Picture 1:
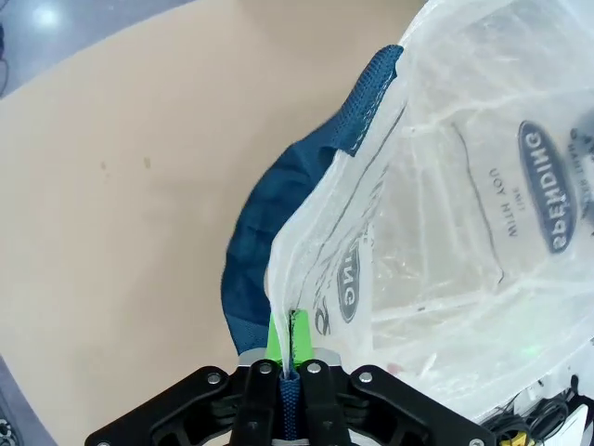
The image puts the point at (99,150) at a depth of 34.8cm.
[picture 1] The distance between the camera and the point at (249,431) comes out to 7.0cm.
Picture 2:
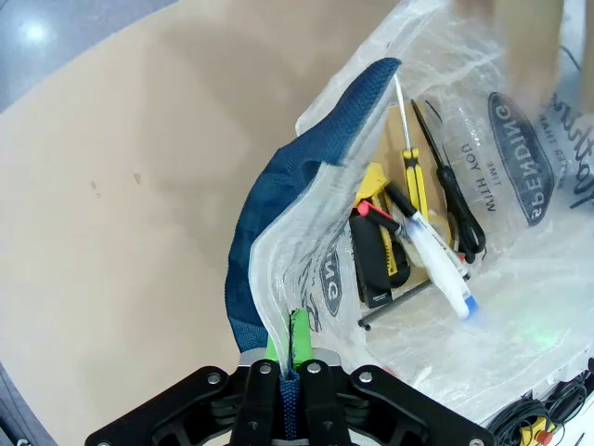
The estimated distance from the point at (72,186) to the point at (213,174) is 17.1cm.
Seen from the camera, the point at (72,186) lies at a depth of 33.3cm.
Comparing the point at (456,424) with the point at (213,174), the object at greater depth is the point at (213,174).
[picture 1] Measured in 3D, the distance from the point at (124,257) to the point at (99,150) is 13.2cm.
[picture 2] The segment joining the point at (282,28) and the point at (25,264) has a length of 42.9cm.
